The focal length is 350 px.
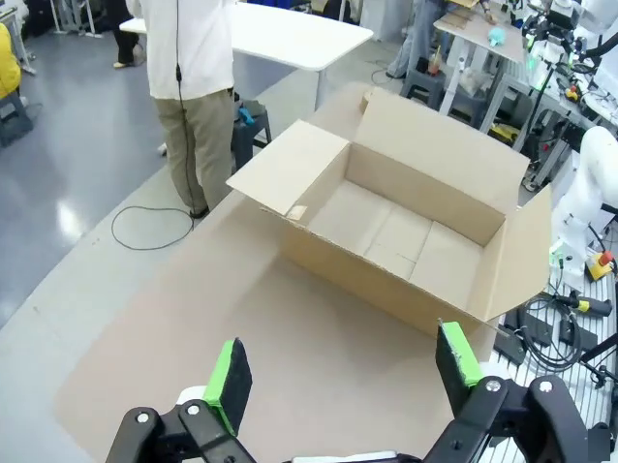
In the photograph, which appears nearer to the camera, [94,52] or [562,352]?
[562,352]

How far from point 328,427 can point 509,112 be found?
3.029 meters

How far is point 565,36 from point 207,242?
864 mm

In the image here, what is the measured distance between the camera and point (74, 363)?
1224 millimetres

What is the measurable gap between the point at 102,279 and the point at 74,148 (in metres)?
1.197

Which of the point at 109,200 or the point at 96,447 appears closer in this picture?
the point at 96,447

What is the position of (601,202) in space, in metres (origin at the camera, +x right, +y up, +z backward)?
(0.788, 0.079, -0.708)

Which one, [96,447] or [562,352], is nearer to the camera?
[96,447]

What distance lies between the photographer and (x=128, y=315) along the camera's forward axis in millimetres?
528

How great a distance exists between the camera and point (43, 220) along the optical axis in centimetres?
167.0

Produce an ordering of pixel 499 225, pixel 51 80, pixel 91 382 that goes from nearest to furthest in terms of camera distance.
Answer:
pixel 91 382
pixel 499 225
pixel 51 80

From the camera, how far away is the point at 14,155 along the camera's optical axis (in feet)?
6.531

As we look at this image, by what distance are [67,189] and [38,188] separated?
0.883 ft

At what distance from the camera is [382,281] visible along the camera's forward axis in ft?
1.744

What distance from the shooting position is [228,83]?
3.839ft

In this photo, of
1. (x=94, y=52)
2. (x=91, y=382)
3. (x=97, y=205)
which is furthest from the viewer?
(x=94, y=52)

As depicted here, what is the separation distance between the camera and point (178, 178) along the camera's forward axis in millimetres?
1583

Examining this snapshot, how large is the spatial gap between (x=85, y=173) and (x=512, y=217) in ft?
7.493

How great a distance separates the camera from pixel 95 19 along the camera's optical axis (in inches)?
129.80

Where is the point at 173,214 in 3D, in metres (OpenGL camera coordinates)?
(-0.729, 0.093, -1.800)

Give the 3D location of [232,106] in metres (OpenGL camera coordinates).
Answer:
(-0.290, 0.480, -1.263)

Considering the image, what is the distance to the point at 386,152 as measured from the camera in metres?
0.670

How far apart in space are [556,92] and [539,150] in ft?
1.739
